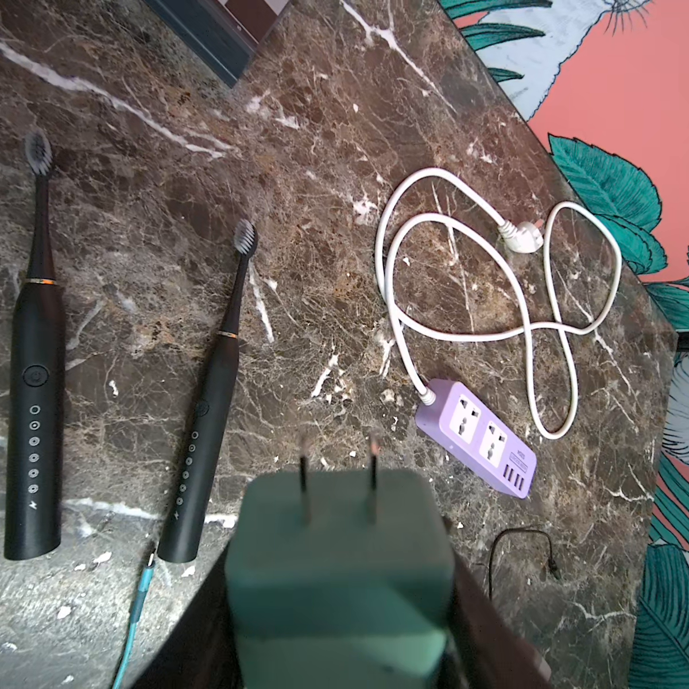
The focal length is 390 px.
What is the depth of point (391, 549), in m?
0.07
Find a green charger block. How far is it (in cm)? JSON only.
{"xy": [339, 584], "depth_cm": 6.5}
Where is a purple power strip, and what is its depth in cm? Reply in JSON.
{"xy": [457, 420], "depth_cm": 36.1}
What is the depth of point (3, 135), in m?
0.22
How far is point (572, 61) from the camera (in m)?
0.44
